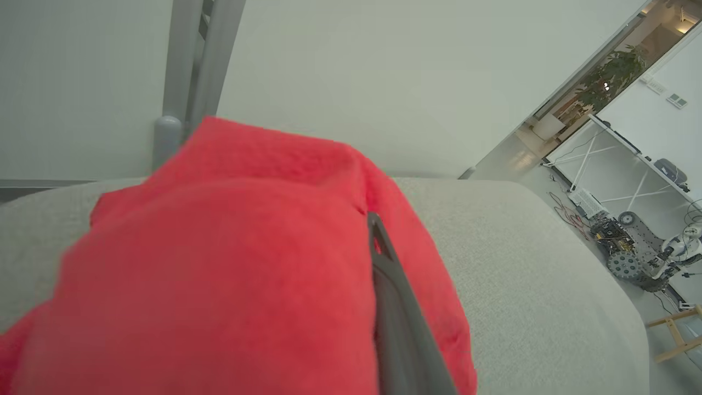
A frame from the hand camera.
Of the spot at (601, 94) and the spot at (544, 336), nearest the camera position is the spot at (544, 336).
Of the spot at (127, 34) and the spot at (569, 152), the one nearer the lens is the spot at (127, 34).
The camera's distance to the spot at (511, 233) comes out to 18.6 in.
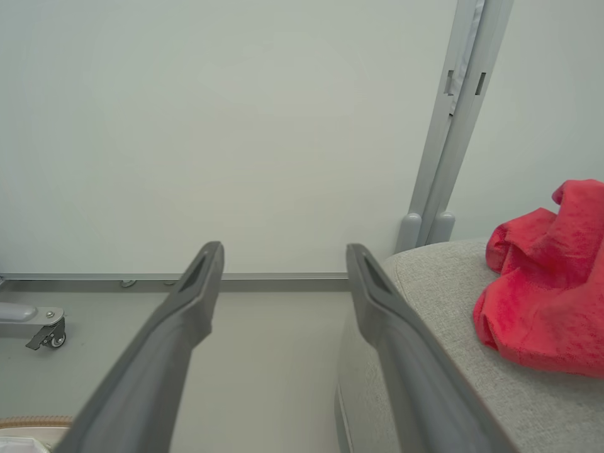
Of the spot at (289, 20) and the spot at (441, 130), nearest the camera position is the spot at (289, 20).
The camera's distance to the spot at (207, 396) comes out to 21.5 in.
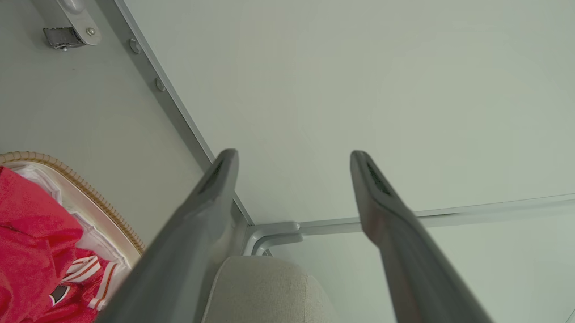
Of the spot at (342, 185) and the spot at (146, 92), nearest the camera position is the spot at (146, 92).
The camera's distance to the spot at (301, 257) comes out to 43.2 in.
